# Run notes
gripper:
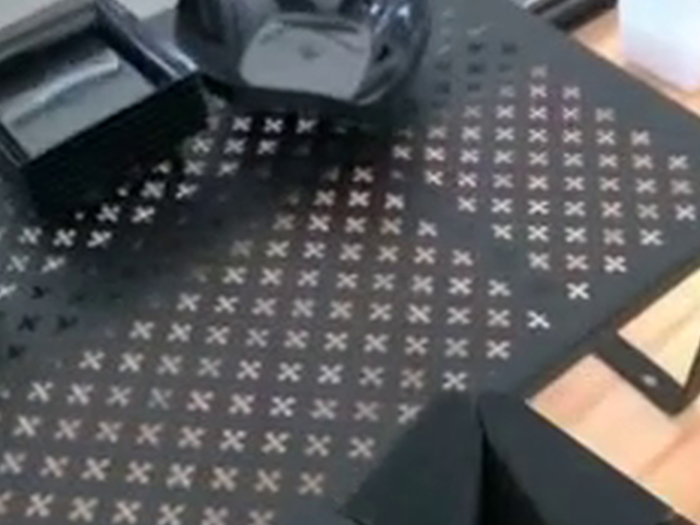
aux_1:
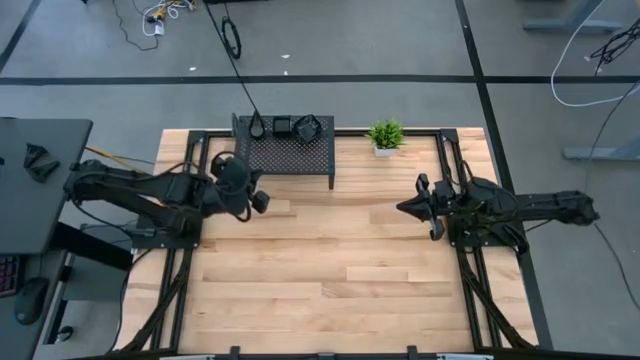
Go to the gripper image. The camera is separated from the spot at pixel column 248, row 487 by twenty-four centimetres.
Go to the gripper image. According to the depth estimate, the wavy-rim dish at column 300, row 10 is thirty-three centimetres from the camera.
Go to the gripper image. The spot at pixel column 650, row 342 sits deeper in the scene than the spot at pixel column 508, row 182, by twelve centimetres.
